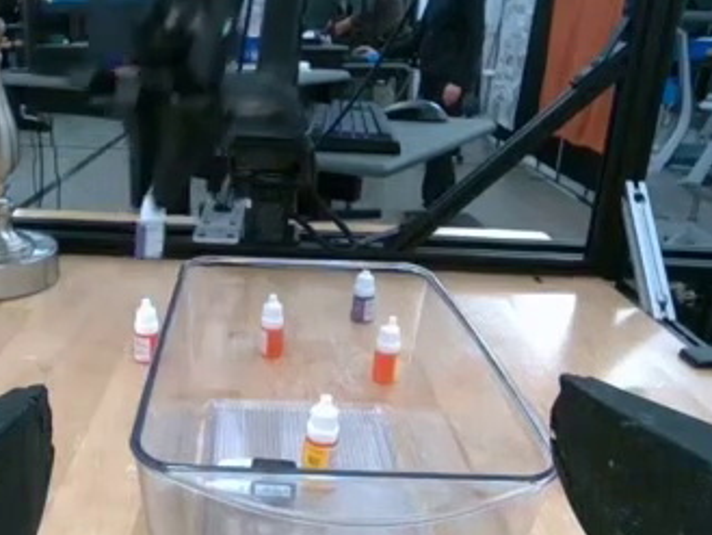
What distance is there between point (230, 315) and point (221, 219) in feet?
1.025

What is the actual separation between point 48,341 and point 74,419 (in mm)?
125

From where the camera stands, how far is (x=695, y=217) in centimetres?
387.7

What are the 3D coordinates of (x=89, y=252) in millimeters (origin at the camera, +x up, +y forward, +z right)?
(17, 745, -297)

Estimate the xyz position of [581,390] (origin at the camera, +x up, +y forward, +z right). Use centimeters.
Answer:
(-1.8, 10.6, 3.1)

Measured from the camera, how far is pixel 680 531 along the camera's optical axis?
87 millimetres

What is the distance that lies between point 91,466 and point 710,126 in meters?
4.620

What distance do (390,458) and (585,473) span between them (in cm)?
33.4

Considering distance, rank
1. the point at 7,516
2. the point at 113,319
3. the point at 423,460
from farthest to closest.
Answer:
the point at 113,319 → the point at 423,460 → the point at 7,516

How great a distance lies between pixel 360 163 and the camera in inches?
40.85

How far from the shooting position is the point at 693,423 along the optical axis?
0.094m

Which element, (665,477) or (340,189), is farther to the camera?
(340,189)

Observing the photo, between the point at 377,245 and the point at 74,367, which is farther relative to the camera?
the point at 377,245

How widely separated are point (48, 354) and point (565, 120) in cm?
53.6

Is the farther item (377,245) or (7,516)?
(377,245)

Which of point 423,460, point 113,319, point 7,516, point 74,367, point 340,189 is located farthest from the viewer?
point 340,189

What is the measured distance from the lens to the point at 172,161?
1.570 feet

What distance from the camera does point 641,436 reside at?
0.303 feet

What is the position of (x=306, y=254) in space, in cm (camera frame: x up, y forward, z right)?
(1.4, 75.0, -5.6)

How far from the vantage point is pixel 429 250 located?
78.1 cm

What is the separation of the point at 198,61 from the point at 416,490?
329 mm

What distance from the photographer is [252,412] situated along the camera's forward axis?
1.505 feet

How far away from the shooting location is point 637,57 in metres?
0.718
